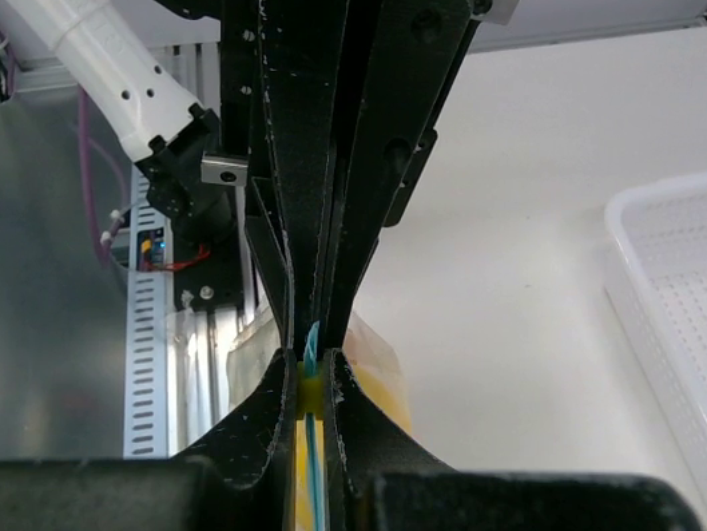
Determine whether point (190, 367) is positioned at a distance of less than 0.3 metres from the camera.
[A] No
[B] Yes
=> A
Is point (111, 405) out past 1 metre from the camera?
[A] No
[B] Yes
=> A
Estimate the distance between the camera and point (0, 143).
[A] 0.150 metres
[B] 0.626 metres
[C] 0.306 metres
=> B
Need the farther of point (683, 440) and point (682, 146) from the camera.
[A] point (682, 146)
[B] point (683, 440)
=> A
Find the depth of point (114, 392).
[A] 0.476 metres
[B] 1.657 metres
[C] 0.888 metres
=> A
